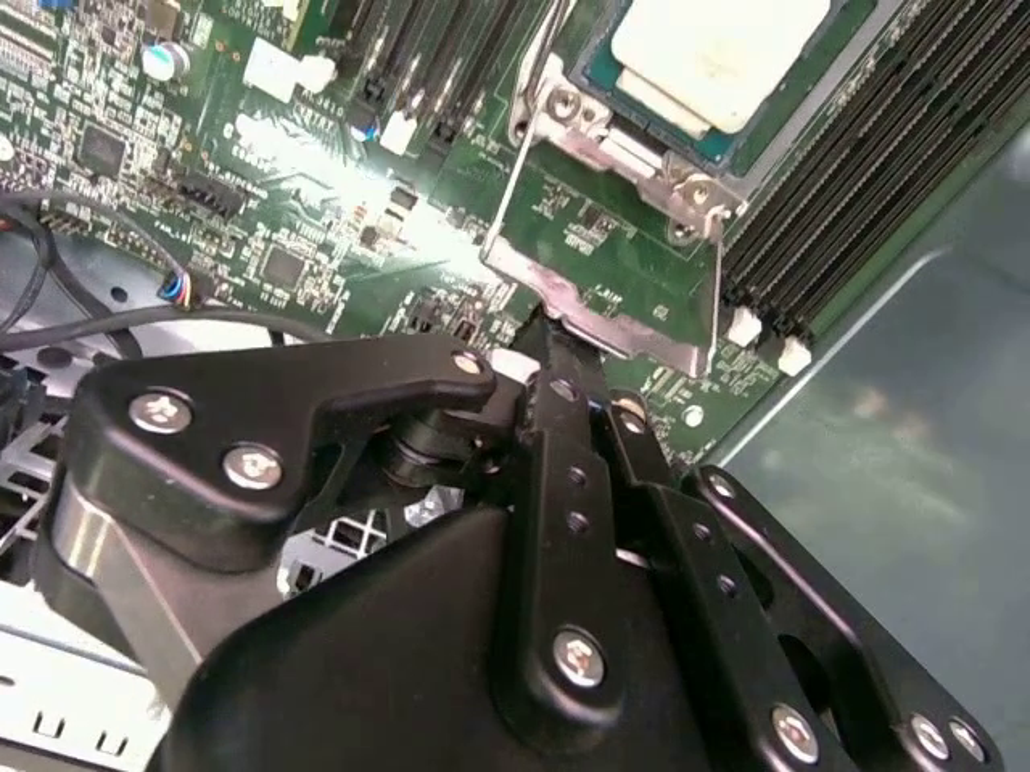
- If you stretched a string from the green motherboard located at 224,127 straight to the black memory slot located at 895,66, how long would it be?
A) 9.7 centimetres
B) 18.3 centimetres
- B)
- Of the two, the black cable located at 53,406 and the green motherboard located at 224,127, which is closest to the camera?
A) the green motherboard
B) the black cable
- A)
